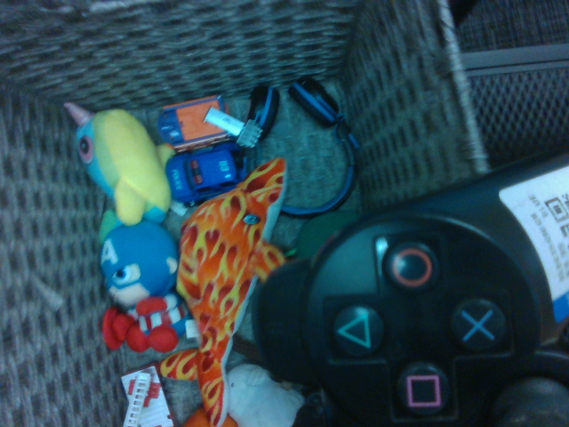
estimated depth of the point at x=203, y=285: 24.8 inches.
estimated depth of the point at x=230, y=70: 23.6 inches.
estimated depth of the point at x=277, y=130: 27.2 inches.
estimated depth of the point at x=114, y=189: 24.6 inches.
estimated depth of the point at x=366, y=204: 25.9 inches.
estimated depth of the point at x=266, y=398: 25.3 inches.
